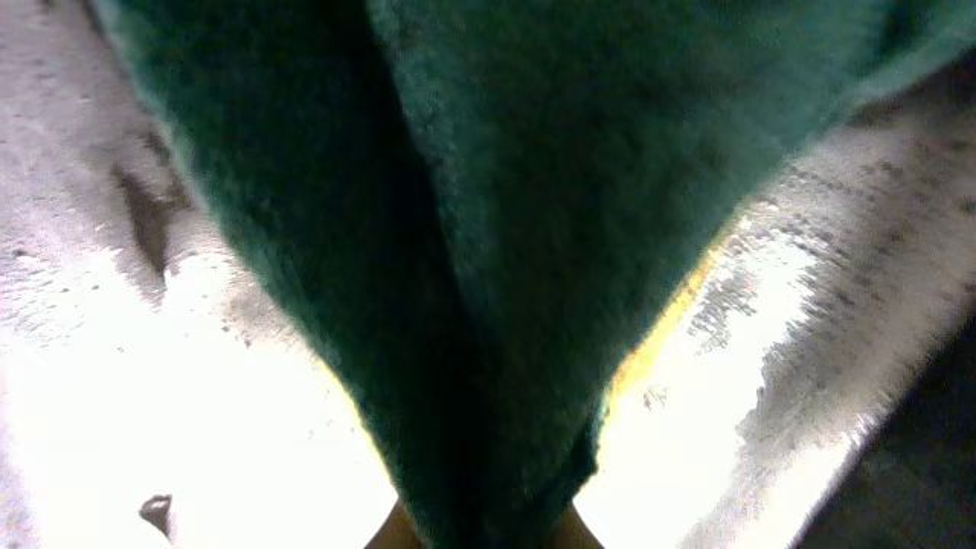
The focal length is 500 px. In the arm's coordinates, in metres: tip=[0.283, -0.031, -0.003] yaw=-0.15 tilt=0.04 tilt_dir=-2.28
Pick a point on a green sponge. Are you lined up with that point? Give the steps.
Green sponge: at (504, 231)
Spot straight below the gripper: (485, 437)
Offset right in the image ≈ 0.002 m
Offset up in the image ≈ 0.046 m
Image right, in the arm's axes = (cos(yaw), sin(yaw)) = (cos(-0.15), sin(-0.15)) = (0.989, -0.149)
Image up, in the arm's axes = (-sin(yaw), cos(yaw)) = (0.149, 0.989)
Move = offset right · image right + offset up · image up = 0.002 · (0.989, -0.149) + 0.046 · (0.149, 0.989) = (0.009, 0.045) m
Goal = tip + move = (0.283, -0.031) + (0.009, 0.045) = (0.292, 0.014) m
Length of the move = √(0.009² + 0.045²) = 0.046 m
Lined up (within 0.02 m)? 0.046 ≥ 0.02, so no
